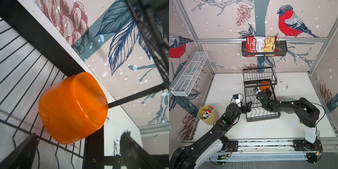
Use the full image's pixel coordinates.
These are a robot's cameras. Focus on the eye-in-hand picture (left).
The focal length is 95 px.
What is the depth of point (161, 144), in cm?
52.3
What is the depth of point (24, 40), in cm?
20.1
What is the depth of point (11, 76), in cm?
15.4
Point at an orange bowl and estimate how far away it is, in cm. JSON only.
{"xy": [70, 108], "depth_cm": 12.9}
